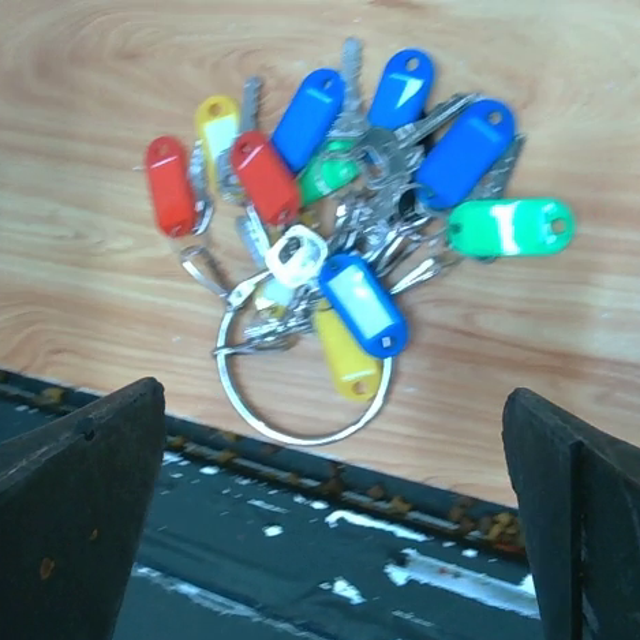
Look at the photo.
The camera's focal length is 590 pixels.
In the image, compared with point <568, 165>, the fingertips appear lower.
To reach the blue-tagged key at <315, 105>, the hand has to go left.
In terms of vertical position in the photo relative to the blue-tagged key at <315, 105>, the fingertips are further down.
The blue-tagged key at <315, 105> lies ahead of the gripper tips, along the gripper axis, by 150 millimeters.
